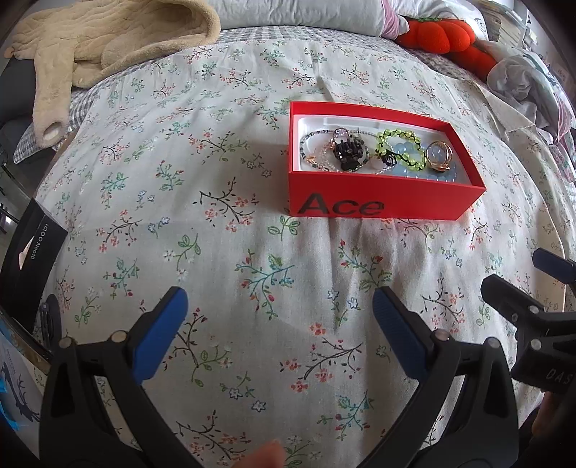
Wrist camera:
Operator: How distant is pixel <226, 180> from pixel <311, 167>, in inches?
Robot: around 3 inches
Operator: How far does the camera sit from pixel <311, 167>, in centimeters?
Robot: around 17 centimeters
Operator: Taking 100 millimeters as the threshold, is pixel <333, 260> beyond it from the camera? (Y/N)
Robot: Y
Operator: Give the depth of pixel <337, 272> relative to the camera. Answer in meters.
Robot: around 0.17 meters
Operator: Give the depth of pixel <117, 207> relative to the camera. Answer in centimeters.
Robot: around 20 centimeters
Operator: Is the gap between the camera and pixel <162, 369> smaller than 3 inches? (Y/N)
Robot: N
